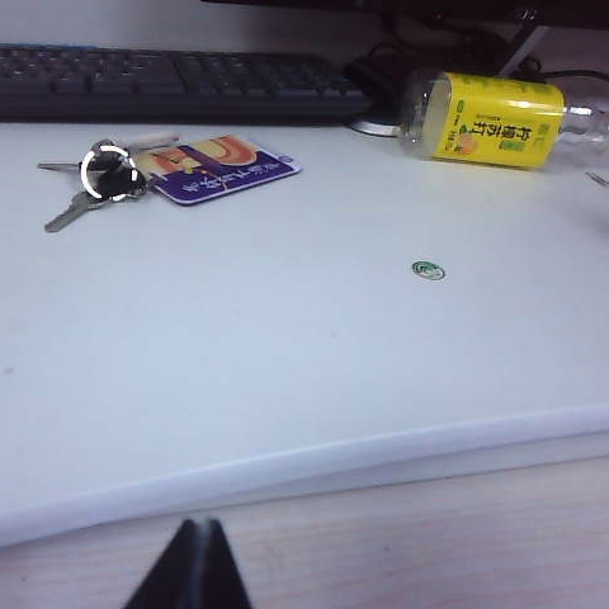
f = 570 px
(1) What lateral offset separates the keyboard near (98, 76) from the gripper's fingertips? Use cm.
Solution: left: 11.6
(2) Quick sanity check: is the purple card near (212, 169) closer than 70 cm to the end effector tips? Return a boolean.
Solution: true
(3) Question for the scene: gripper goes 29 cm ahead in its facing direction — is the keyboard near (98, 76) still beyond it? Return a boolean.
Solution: true
